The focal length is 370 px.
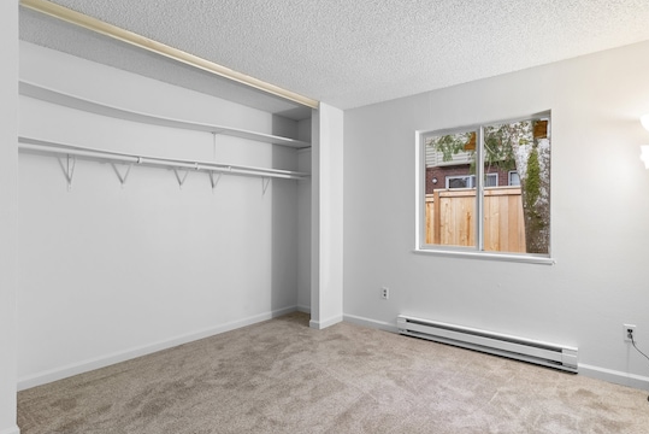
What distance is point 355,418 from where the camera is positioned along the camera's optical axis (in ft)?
6.87

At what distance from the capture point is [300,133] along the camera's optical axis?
461 centimetres

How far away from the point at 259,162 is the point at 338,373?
2425 mm

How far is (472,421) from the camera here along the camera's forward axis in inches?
79.9

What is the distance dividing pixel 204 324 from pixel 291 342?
2.96 ft

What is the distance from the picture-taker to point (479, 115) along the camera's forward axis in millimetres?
3190

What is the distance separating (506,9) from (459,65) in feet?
2.55

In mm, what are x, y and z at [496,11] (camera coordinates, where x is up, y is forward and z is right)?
(1206, 2171, 1018)

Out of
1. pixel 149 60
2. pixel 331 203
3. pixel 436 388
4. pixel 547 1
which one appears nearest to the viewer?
pixel 547 1

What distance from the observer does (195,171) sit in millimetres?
3593

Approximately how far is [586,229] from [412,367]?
167 cm

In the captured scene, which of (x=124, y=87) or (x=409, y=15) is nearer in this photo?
(x=409, y=15)

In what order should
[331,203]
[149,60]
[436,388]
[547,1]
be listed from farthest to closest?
[331,203] → [149,60] → [436,388] → [547,1]

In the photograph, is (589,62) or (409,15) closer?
(409,15)

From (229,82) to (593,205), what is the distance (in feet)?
10.2

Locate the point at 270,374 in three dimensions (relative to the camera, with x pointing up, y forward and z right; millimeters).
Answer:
(-1168, 2733, -396)

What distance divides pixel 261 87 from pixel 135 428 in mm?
2730

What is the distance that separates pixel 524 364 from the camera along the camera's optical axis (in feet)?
9.16

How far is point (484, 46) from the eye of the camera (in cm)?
259

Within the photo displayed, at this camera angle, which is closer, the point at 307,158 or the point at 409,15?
the point at 409,15

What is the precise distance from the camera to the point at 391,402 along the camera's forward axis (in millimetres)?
2278

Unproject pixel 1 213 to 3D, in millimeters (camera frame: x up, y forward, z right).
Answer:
(11, 1980, -1623)

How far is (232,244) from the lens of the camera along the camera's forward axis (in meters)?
3.90
